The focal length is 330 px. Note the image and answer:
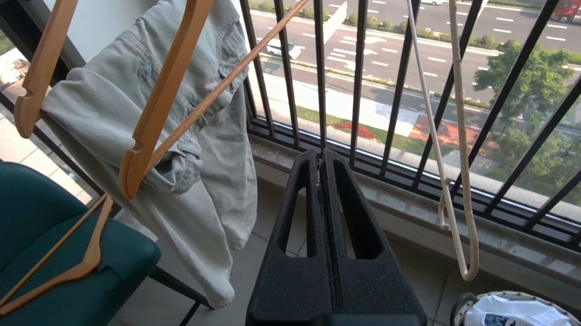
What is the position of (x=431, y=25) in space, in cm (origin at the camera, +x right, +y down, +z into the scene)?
(33.5, -32.8, 79.6)

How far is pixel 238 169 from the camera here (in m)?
0.834

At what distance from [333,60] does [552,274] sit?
990 mm

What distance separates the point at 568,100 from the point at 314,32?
654mm

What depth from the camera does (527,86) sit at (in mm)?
788

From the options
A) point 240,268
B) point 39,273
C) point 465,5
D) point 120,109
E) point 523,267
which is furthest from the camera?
point 240,268

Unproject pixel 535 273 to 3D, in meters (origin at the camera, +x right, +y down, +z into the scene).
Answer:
(0.841, 0.382, 1.120)

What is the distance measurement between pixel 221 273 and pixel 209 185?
0.916ft

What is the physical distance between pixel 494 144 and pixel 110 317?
1152 millimetres

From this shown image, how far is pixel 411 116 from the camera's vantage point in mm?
1038

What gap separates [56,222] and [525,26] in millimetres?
1292

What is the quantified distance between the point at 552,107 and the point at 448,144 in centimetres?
29.2

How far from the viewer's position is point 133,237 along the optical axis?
89.2 cm

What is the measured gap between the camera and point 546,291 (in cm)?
116.6

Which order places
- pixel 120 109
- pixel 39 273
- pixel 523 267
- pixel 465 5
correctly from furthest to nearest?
pixel 523 267
pixel 39 273
pixel 465 5
pixel 120 109

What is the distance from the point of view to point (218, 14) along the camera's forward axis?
57.8 centimetres

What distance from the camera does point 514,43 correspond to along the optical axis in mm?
734

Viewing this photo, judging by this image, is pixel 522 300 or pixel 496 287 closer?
pixel 522 300

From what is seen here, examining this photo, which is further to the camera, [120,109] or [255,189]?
[255,189]

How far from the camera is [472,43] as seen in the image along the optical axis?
2.550 ft

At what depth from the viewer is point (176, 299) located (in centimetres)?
139.8

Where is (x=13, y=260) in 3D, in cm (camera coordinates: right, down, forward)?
(-75.3, 26.5, 88.1)

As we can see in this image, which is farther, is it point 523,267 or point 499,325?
point 523,267
